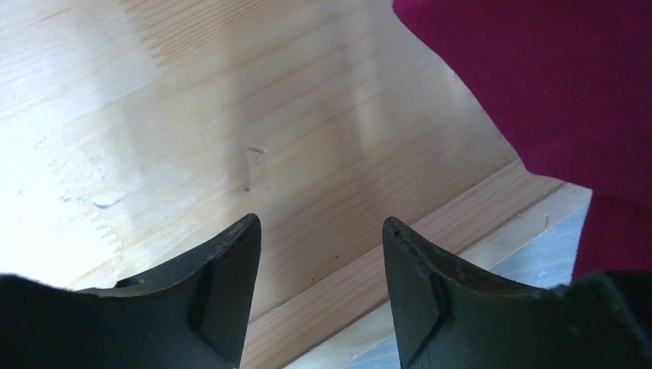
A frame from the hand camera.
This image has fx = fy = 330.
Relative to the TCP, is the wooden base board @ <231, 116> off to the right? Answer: no
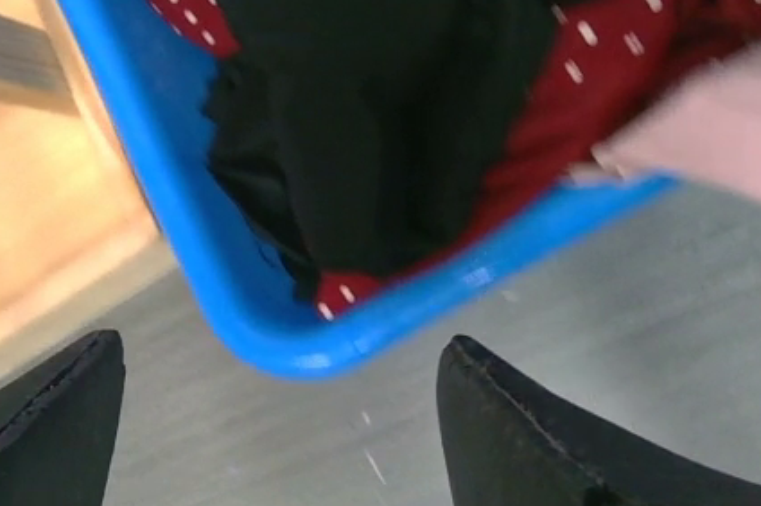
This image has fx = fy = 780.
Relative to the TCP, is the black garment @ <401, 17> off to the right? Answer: yes
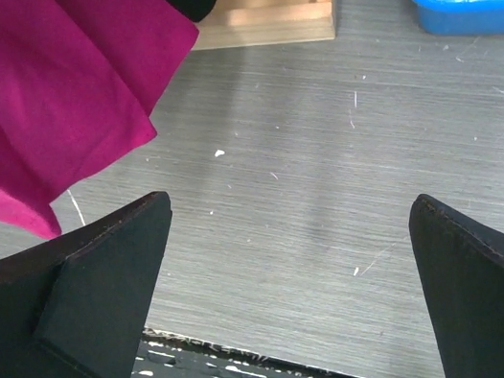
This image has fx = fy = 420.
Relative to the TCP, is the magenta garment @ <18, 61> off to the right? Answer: no
